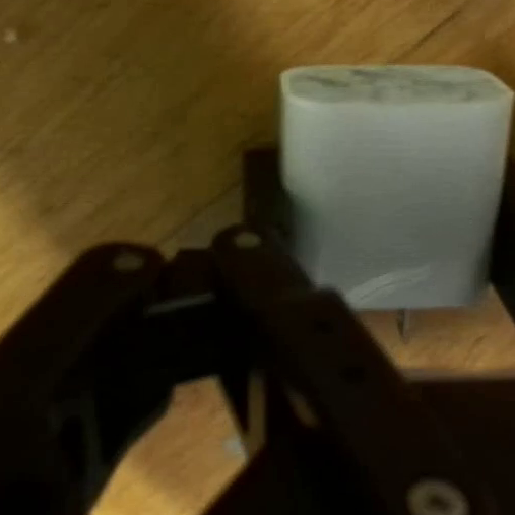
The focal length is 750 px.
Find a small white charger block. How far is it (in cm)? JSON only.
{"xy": [394, 131], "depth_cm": 13.4}
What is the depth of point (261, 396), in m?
0.101
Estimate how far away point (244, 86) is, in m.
0.155
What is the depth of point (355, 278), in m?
0.144
